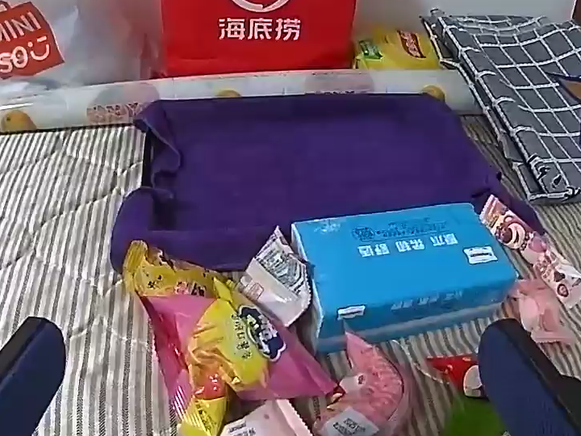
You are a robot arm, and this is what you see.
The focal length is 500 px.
1. How wide do my fingers need to spread to hold the blue box at [395, 274] (metres)? Roughly is fine. Format: JSON
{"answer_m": 0.09}
2. How far is the blue box at [395, 274] to the white plastic bag at [14, 0] (metres)? Roughly is fine. Format: JSON
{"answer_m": 0.46}
3. Can you tell how far the blue box at [395, 274] is from the camera (metres)? Roughly is fine. Format: JSON
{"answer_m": 0.33}
